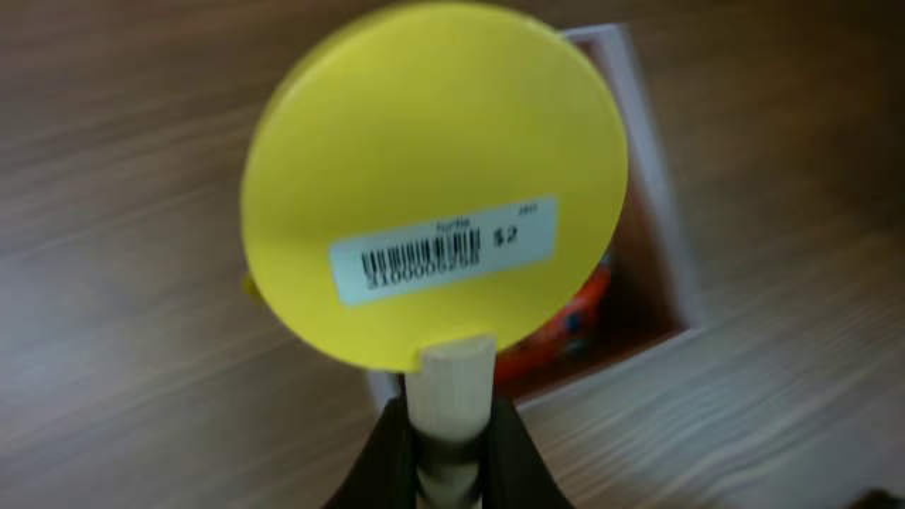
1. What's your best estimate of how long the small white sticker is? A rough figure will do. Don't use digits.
Thirty millimetres
